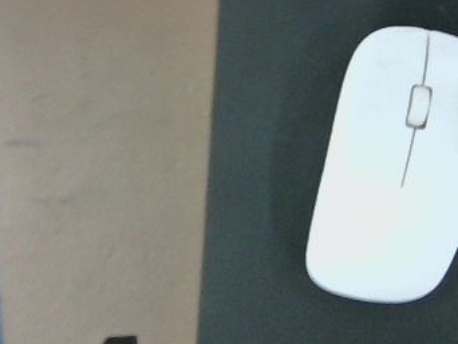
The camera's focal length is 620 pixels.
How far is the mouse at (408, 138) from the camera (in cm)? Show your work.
Physical span ≈ 11.4 cm
Edges: (373, 302), (432, 31)
Apparent span = √((432 - 373)² + (302 - 31)²) = 277 px
Depth = focal length × physical span / apparent span = 620 × 11.4 / 277 = 25.5 cm
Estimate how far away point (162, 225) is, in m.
0.274
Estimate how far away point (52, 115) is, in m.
0.261
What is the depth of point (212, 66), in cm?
25.6
